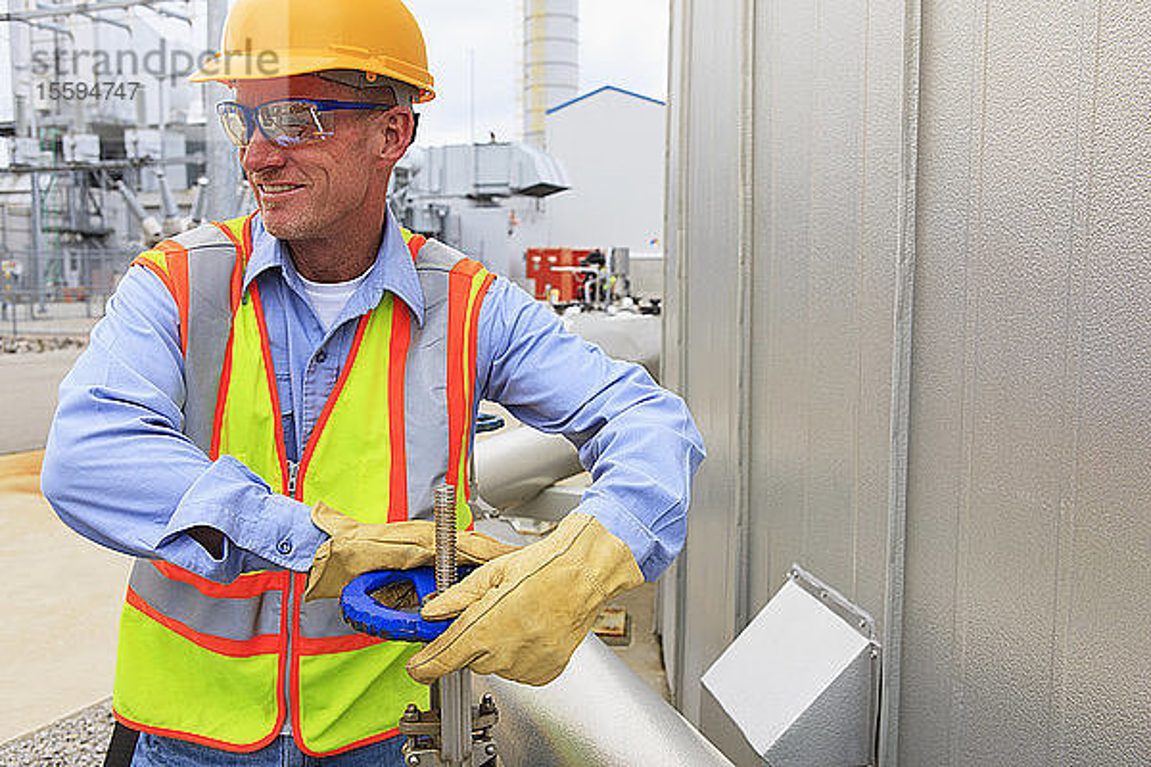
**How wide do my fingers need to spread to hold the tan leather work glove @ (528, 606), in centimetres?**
11.5 centimetres

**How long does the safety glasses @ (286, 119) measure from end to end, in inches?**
7.4 inches

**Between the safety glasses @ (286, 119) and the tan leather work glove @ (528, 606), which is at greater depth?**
the safety glasses

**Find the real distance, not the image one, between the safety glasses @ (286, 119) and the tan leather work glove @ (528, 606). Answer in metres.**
0.627 metres

